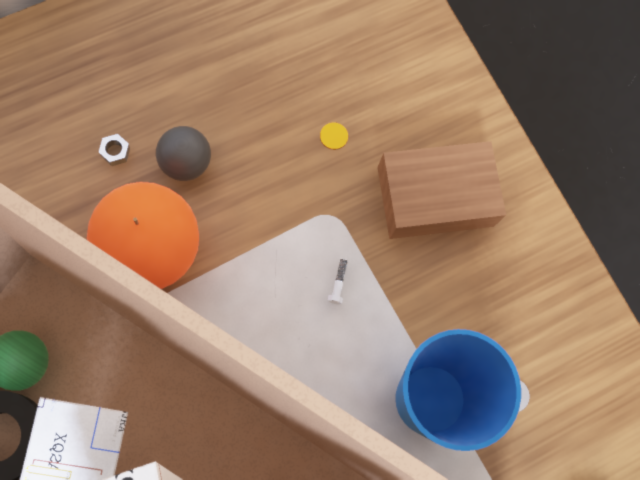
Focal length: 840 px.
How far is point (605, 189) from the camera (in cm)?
139.0
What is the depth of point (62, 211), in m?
0.61
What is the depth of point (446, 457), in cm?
58.7
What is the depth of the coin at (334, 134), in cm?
65.3
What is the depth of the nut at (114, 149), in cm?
63.7
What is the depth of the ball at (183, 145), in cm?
59.1
